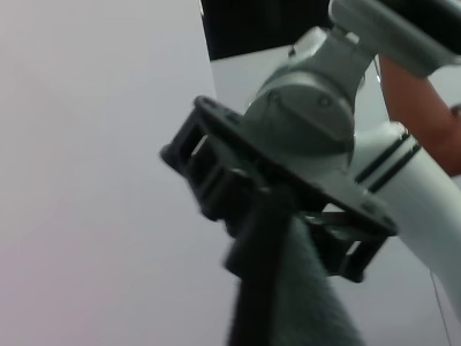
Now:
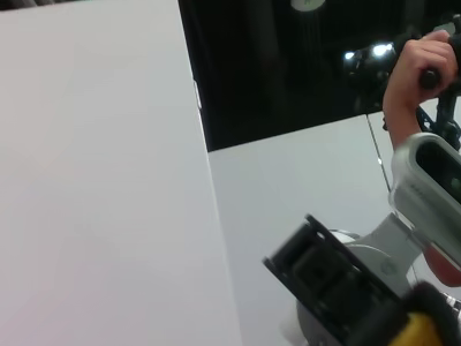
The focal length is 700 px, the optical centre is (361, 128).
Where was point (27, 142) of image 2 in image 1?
[24, 40]
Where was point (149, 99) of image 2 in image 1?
[148, 2]
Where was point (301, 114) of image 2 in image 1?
[294, 28]
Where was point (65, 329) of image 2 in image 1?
[66, 227]
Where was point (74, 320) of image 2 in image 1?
[75, 218]
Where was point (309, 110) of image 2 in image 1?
[302, 24]
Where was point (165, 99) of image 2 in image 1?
[165, 3]
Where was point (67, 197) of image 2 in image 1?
[66, 98]
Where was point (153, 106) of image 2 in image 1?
[153, 9]
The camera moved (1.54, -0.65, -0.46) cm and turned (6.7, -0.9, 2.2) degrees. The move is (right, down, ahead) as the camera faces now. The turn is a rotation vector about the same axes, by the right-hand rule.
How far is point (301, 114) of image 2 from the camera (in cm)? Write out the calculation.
Match in image 1: (294, 28)
Lens distortion: small
Without the rotation = (294, 28) rotated by (-6.7, 0.9, -2.2) degrees = (303, 113)
Shift in x = 303 - 301 = 2 px, too small to triangulate
Depth by eye ≈ 491.0 cm
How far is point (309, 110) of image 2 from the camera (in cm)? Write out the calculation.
Match in image 1: (302, 24)
Lens distortion: small
Without the rotation = (302, 24) rotated by (-6.7, 0.9, -2.2) degrees = (311, 109)
Shift in x = 311 - 309 = 2 px, too small to triangulate
Depth by eye ≈ 493.4 cm
